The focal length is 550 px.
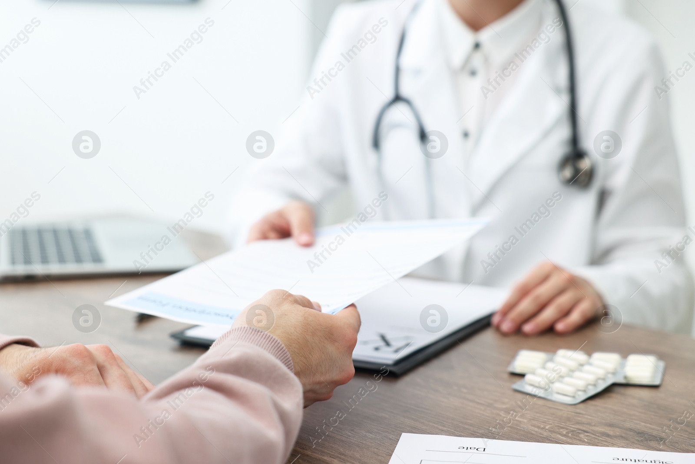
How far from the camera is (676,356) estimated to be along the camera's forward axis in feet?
2.27

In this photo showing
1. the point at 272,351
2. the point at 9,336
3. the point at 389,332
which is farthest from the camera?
the point at 389,332

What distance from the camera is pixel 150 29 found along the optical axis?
8.24 feet

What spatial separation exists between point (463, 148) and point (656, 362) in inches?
25.9

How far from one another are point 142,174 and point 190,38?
2.20 feet

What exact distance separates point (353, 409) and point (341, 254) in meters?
0.28

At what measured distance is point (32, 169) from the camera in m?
2.46

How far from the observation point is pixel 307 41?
255cm

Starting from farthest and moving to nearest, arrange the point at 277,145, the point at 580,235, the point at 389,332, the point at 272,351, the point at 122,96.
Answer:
the point at 122,96 > the point at 277,145 > the point at 580,235 > the point at 389,332 > the point at 272,351

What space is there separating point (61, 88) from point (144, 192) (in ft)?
1.88

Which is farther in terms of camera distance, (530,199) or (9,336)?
(530,199)

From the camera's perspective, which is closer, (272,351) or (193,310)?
(272,351)

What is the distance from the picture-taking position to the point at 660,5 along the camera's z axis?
2.07 m

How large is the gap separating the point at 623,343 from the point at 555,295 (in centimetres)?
12

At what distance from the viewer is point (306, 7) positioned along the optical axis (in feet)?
8.17

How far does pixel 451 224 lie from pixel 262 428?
0.49m

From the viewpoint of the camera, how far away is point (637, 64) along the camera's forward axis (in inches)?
46.6

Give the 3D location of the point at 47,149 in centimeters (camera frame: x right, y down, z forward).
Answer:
(-135, -37, 248)

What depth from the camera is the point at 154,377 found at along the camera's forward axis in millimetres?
599

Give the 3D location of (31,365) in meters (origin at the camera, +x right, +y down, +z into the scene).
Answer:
(-0.29, 0.12, 0.50)

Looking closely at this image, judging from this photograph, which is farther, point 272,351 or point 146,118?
point 146,118

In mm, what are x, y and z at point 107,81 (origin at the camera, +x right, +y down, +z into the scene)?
(-1077, -673, 2480)

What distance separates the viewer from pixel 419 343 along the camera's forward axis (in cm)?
69
